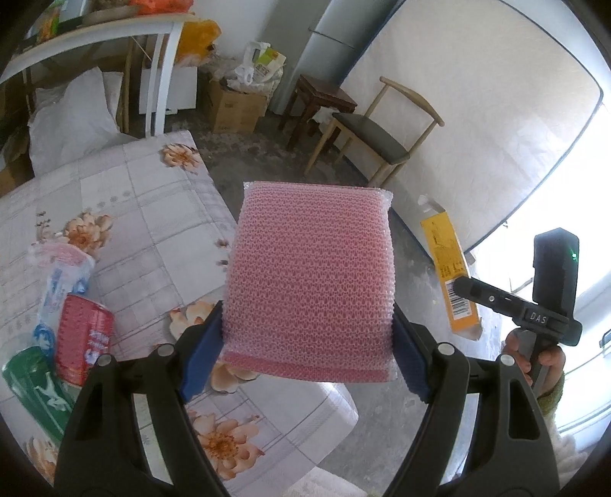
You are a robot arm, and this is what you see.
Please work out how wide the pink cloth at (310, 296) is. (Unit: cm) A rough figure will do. 8 cm
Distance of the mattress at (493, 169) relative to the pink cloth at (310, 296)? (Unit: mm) 1417 mm or so.
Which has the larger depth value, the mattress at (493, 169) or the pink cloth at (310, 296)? Farther: the mattress
